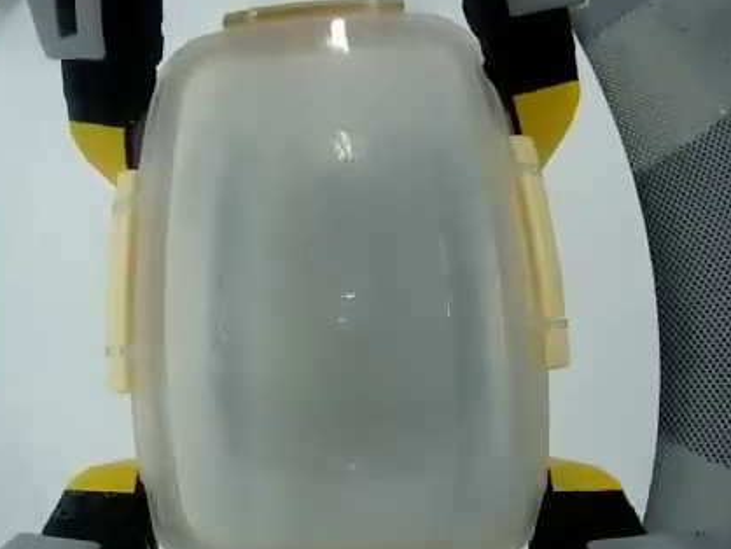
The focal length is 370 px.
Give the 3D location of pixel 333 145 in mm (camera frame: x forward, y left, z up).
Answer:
(105, 9, 38)

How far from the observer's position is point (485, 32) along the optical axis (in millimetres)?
81

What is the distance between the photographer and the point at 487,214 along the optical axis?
99 millimetres

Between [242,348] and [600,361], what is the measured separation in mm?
163

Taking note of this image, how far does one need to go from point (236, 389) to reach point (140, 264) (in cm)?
4.4

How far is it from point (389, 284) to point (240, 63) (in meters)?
0.088

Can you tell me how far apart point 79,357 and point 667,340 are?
1.154 ft

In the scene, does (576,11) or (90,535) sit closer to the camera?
(90,535)

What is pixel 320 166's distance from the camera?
0.342ft

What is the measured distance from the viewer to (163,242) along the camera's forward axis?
9.8 centimetres

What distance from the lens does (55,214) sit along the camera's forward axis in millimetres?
165

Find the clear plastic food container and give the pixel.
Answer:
(334, 306)

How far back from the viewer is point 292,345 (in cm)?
9.6

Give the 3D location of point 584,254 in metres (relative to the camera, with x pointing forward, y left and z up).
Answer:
(0.164, -0.111, 0.011)

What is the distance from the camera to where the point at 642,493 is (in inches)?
5.49

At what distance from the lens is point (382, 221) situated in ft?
0.334

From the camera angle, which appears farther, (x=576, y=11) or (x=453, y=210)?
(x=576, y=11)

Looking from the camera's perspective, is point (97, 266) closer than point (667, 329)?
Yes
